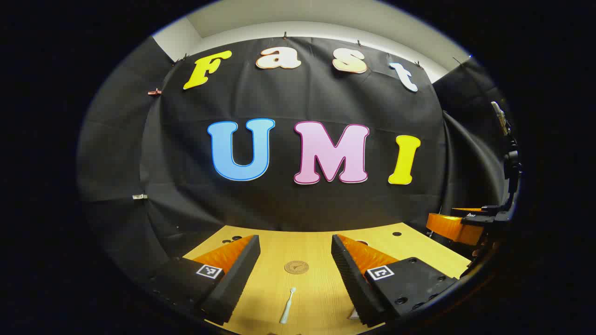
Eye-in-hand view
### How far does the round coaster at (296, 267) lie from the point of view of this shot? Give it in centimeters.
43 centimetres

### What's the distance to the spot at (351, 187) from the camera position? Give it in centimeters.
69 centimetres

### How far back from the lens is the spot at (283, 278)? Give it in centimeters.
36 centimetres

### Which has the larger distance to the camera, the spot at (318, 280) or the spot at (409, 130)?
the spot at (409, 130)

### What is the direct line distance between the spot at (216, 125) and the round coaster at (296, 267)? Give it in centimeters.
77 centimetres

